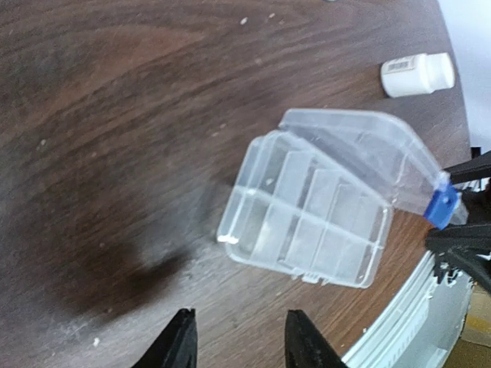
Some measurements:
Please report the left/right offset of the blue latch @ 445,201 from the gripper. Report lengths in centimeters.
right 9 centimeters
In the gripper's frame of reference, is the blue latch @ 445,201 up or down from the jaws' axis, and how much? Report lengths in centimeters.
up 4 centimeters
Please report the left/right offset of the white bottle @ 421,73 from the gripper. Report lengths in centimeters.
right 14 centimeters
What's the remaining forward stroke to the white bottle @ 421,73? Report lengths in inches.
5 inches
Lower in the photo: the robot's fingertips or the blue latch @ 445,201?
the robot's fingertips
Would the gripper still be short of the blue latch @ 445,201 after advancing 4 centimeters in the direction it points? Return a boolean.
false
